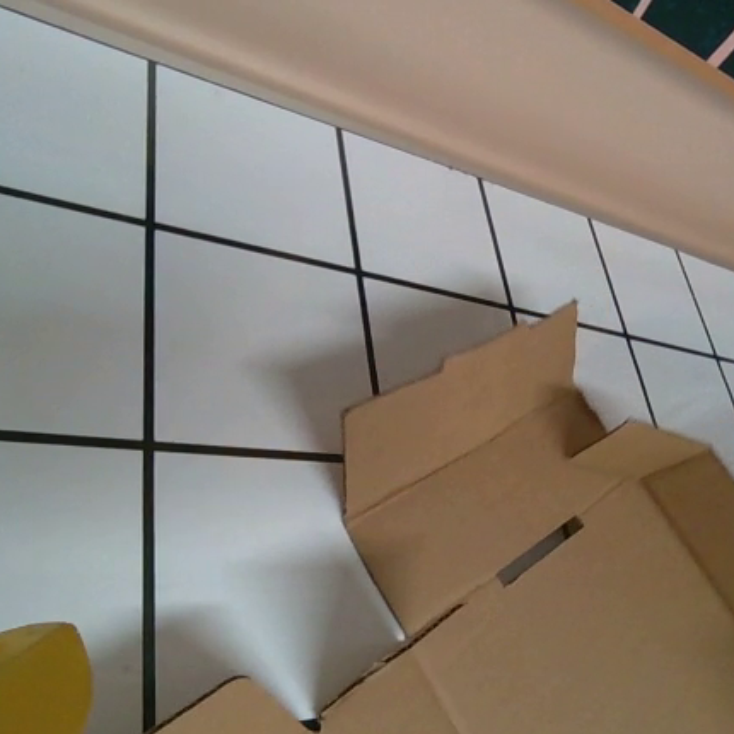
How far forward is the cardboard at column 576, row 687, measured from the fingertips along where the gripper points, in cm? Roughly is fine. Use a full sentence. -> The approach depth from the fingertips to the cardboard at column 576, row 687 is about 14 cm.
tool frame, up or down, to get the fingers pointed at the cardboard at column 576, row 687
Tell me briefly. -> Shift down.
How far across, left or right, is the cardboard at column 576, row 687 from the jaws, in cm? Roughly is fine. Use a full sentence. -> Seen from the wrist camera, the cardboard at column 576, row 687 is offset from the fingertips by 7 cm right.
